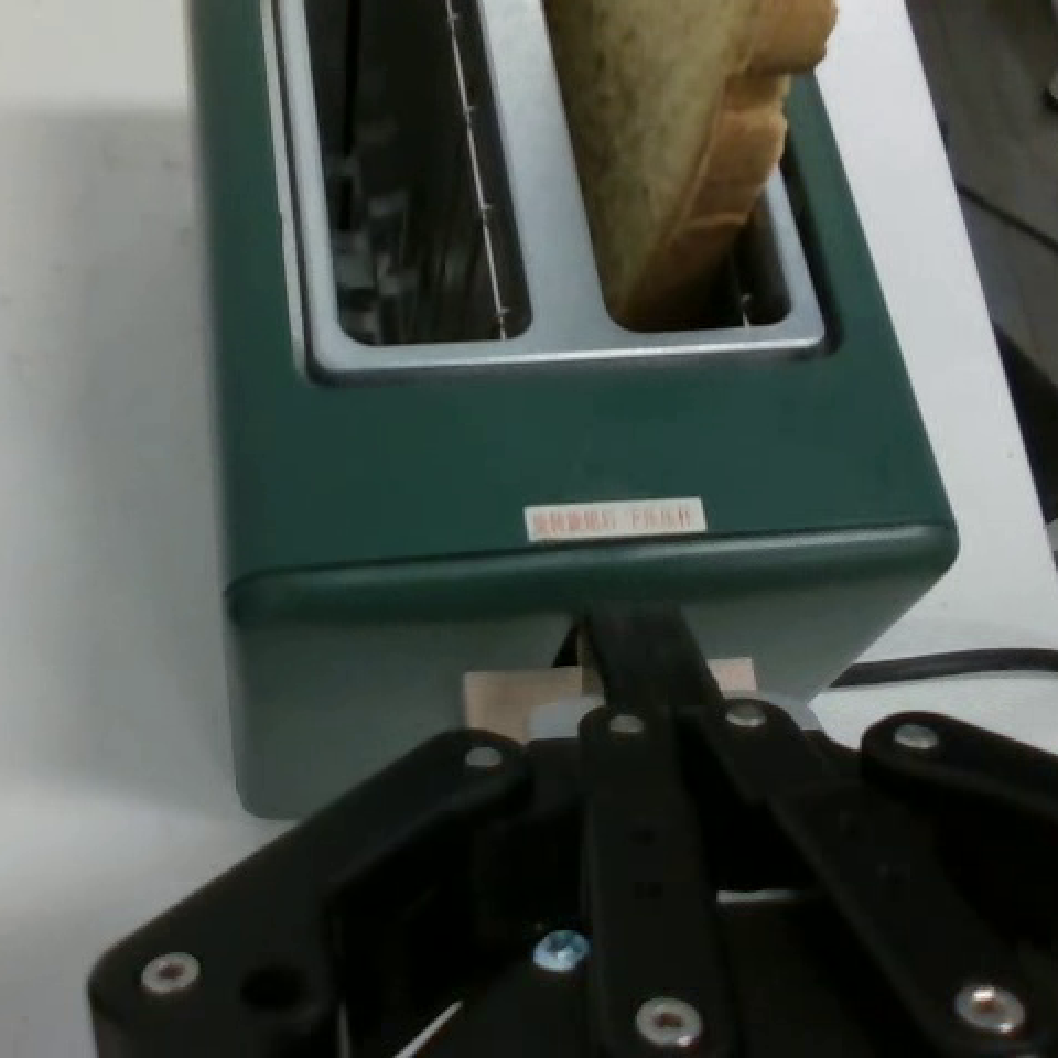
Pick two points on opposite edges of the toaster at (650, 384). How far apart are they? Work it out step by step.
Actual size ≈ 12.1 cm
Opposite edges: (216, 410), (905, 370)
Size in pixels = √((905 - 216)² + (410 - 370)²) = 690 px
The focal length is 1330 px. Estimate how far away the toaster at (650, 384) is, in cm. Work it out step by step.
Depth = focal length · actual size / size in pixels = 1330 · 12.1 / 690 = 23.3 cm
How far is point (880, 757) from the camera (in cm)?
14.5
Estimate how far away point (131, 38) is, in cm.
46.4
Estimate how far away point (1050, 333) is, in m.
1.114
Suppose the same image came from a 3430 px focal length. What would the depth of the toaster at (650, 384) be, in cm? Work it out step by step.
Depth = focal length · actual size / size in pixels = 3430 · 12.1 / 690 = 60.1 cm
